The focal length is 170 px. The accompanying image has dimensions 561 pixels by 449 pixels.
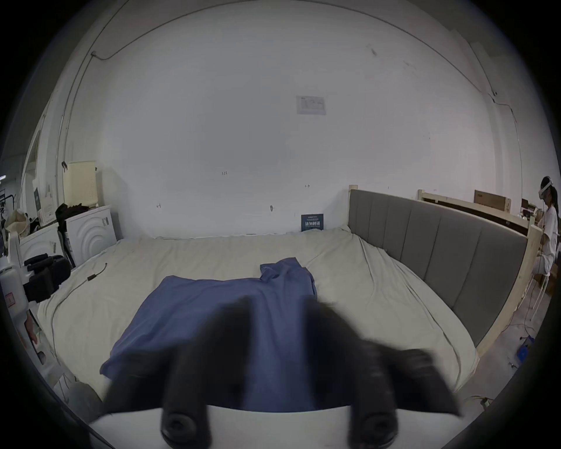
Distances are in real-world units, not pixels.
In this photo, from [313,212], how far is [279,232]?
0.982 ft

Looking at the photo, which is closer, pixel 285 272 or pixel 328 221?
pixel 285 272

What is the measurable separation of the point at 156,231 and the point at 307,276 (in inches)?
54.26

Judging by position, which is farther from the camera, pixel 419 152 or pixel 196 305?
pixel 419 152

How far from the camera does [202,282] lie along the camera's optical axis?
584mm

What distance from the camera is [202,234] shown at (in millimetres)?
1247

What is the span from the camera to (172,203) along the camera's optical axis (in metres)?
1.17

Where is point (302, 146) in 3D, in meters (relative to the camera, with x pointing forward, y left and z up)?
(1.121, -0.159, 0.571)

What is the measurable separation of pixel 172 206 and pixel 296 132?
44.70 inches

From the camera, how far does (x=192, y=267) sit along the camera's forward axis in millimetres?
707

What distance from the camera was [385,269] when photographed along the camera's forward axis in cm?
56.9

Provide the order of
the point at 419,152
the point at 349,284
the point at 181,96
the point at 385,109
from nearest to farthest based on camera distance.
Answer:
the point at 349,284
the point at 181,96
the point at 385,109
the point at 419,152

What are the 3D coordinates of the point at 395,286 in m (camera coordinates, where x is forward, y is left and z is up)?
(0.476, -0.410, -0.221)

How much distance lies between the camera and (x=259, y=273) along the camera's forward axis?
0.67 m

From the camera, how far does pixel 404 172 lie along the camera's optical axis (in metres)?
1.19

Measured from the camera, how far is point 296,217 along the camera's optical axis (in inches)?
49.41

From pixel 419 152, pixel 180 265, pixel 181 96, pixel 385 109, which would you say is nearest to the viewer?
pixel 180 265

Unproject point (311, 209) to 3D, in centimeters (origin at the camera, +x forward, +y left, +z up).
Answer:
(124.5, -23.5, 11.7)

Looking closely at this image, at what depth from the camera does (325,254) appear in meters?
0.79

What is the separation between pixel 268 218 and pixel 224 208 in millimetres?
341

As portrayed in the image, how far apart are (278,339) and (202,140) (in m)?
1.31

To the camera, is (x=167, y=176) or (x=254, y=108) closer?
(x=254, y=108)

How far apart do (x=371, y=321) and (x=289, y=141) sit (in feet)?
3.81
